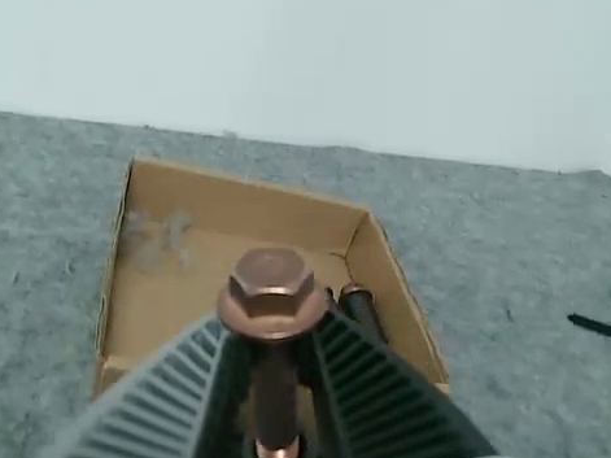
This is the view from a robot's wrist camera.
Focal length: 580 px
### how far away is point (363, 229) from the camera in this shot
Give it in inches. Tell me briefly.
Point (363, 229) lies at roughly 15.8 inches from the camera.

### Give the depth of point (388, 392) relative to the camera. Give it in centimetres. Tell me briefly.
The distance from the camera to point (388, 392) is 9.3 centimetres.

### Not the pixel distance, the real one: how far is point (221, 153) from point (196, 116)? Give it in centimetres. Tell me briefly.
Going straight from point (221, 153) to point (196, 116) covers 4.3 centimetres.

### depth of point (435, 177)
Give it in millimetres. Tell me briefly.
Looking through the camera, point (435, 177) is about 564 millimetres away.

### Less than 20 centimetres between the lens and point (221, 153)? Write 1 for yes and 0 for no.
0

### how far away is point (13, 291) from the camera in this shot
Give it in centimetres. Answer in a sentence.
Relative to the camera, point (13, 291) sits at a depth of 29.8 centimetres.

